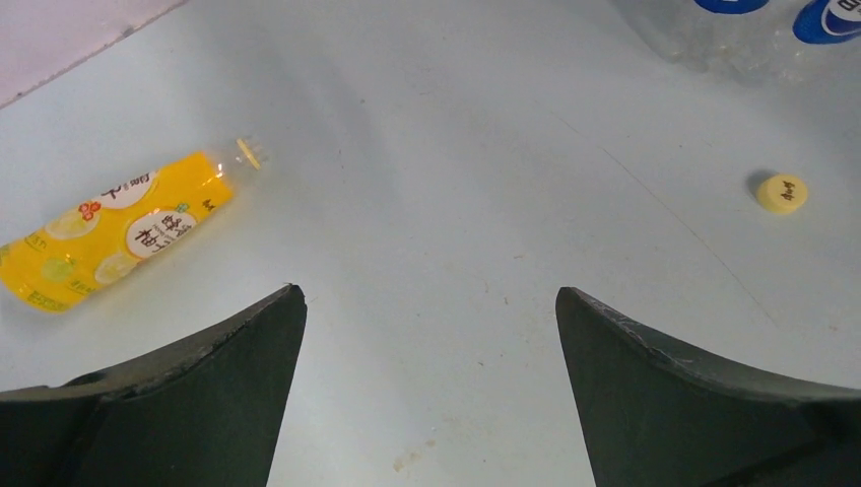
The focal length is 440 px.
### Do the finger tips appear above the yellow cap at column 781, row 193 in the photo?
No.

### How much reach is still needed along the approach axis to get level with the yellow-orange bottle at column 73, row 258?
About 12.1cm.

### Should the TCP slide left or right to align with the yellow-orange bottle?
Left, no doubt.

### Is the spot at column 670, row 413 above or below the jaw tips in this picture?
The spot at column 670, row 413 appears below the jaw tips in the picture.

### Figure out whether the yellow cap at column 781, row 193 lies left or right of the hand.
It's right for the yellow cap at column 781, row 193.

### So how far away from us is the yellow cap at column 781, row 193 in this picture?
33.2cm or so.

